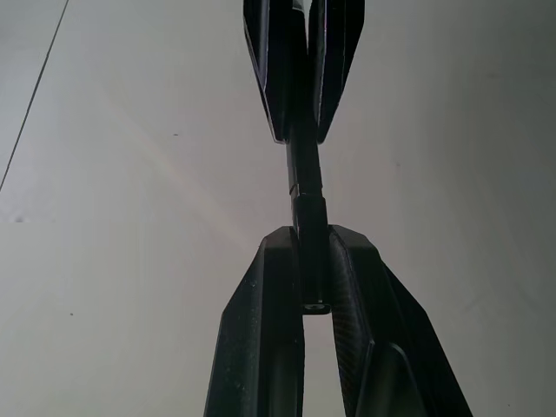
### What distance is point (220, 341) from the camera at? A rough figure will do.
6 cm

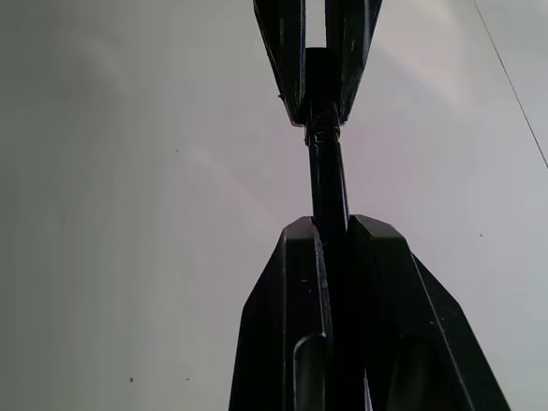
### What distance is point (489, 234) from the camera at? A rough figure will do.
21 cm

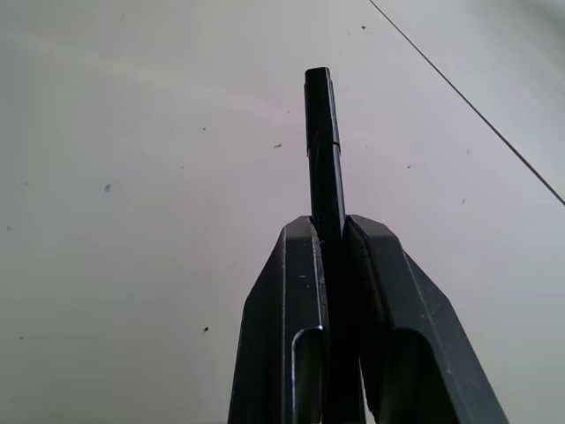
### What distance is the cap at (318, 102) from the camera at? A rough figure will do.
10 cm

